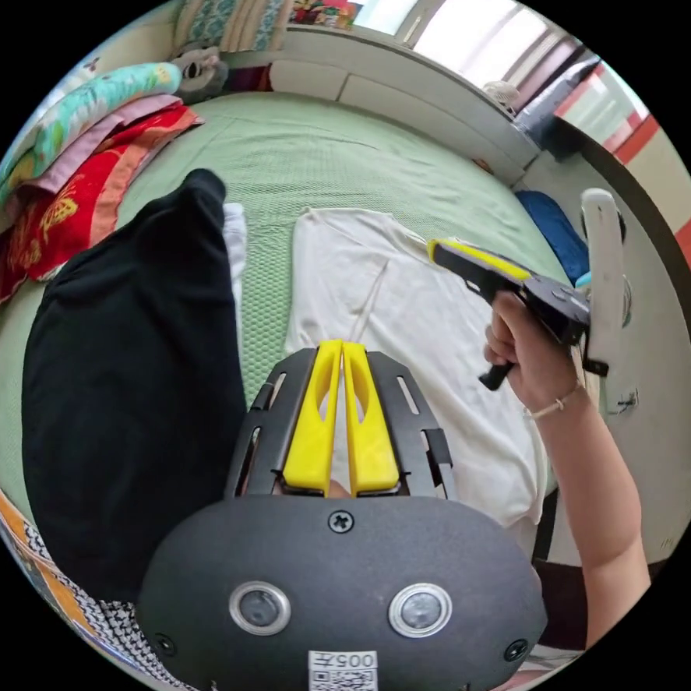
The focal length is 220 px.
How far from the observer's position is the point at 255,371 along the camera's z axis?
242mm

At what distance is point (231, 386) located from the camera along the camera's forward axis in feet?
0.539

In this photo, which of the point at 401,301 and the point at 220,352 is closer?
the point at 220,352

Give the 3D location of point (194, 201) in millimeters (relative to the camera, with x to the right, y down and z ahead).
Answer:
(-136, -132, 146)

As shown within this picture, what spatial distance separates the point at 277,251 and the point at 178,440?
10.88 inches

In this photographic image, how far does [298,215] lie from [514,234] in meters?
0.929

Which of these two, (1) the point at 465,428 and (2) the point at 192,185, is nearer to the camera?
(2) the point at 192,185

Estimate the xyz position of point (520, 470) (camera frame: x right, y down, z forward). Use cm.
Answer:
(34.8, 24.2, 30.5)

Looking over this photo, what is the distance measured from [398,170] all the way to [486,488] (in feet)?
2.801

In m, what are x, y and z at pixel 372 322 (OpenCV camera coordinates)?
(0.038, -0.033, 0.307)

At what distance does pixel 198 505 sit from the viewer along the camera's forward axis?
136mm

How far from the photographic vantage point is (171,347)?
155mm

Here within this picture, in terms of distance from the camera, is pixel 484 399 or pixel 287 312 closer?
pixel 287 312

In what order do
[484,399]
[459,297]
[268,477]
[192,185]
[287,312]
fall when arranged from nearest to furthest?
1. [268,477]
2. [192,185]
3. [287,312]
4. [484,399]
5. [459,297]

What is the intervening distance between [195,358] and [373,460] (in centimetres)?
16.2

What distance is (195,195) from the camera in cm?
14.5

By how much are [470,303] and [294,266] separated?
34.5 cm

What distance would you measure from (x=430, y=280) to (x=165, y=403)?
42.2 centimetres

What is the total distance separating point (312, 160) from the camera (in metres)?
0.444

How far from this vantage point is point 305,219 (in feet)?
1.082

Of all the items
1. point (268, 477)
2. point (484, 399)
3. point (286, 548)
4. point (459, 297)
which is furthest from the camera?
point (459, 297)

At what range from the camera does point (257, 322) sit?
0.855ft

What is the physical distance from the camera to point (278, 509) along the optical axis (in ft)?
0.151
